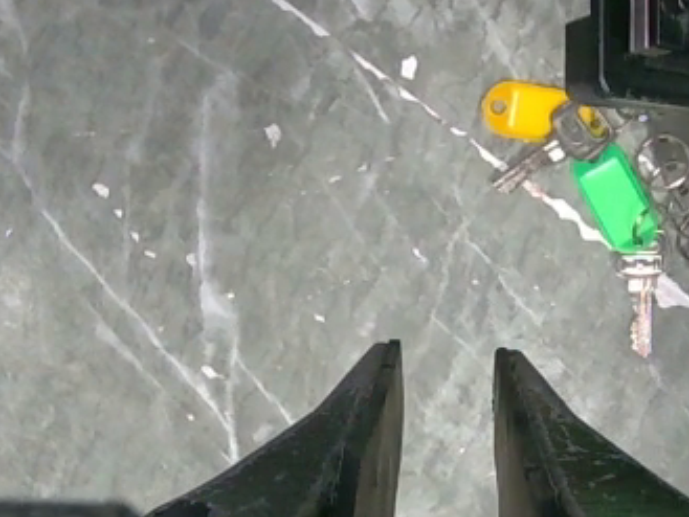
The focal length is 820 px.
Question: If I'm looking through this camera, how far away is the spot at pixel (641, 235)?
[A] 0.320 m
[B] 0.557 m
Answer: A

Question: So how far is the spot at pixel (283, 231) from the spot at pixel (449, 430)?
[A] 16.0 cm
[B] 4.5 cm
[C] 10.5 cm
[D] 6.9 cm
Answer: C

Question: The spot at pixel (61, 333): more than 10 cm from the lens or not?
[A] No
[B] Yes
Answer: B

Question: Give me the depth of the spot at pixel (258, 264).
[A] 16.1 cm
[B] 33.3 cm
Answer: B

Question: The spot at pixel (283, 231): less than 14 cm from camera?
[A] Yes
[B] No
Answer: B

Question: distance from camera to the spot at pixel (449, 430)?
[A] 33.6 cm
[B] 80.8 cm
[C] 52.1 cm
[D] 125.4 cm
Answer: A

